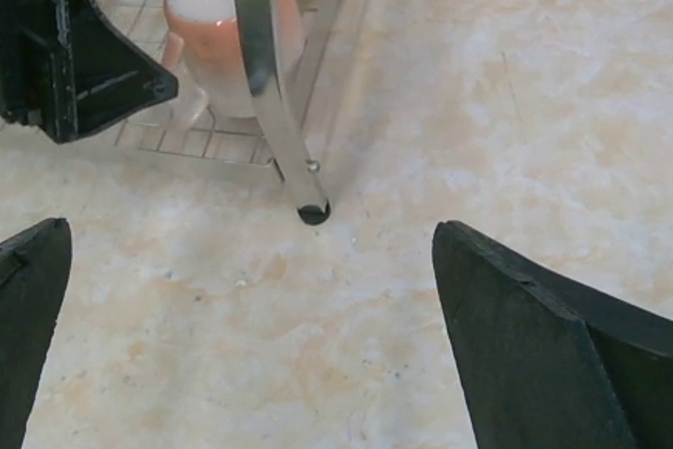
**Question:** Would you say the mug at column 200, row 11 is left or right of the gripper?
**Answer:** left

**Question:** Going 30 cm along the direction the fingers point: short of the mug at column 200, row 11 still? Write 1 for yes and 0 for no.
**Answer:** 0

